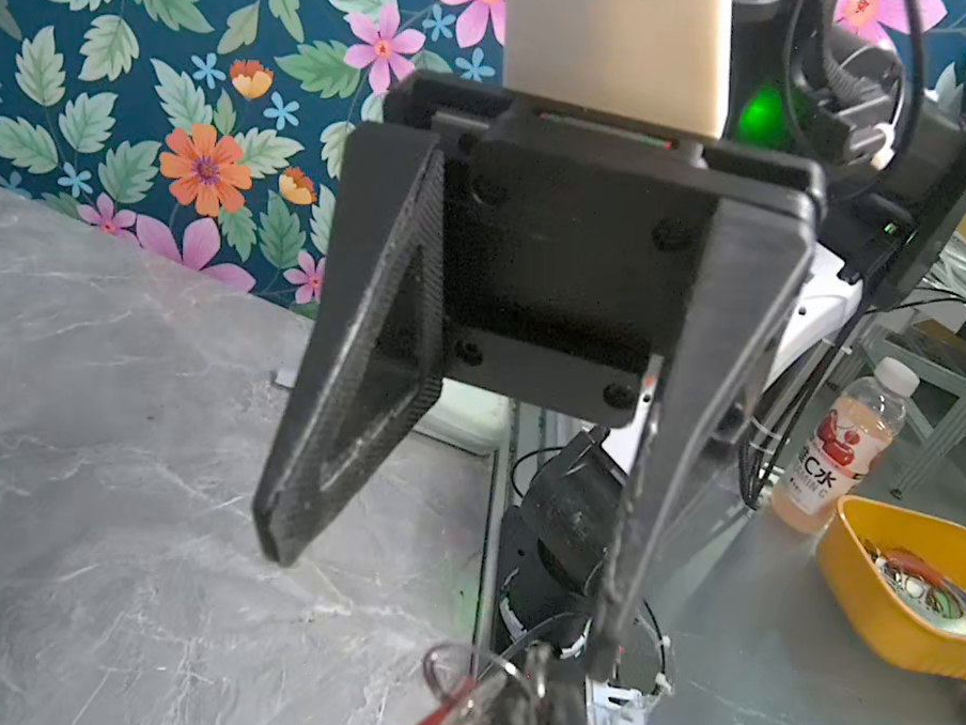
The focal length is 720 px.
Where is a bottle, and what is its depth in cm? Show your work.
Pixel: (867, 416)
Opposite edges: (787, 523), (905, 366)
Apparent size = √((905 - 787)² + (523 - 366)²) = 196 px
Actual size ≈ 19.8 cm
Distance = focal length · actual size / apparent size = 720 · 19.8 / 196 = 72.7 cm
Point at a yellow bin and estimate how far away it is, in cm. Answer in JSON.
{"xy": [909, 644], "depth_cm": 65.1}
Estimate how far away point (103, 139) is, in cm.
70.3
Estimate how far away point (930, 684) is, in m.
0.675
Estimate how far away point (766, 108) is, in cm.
25.4
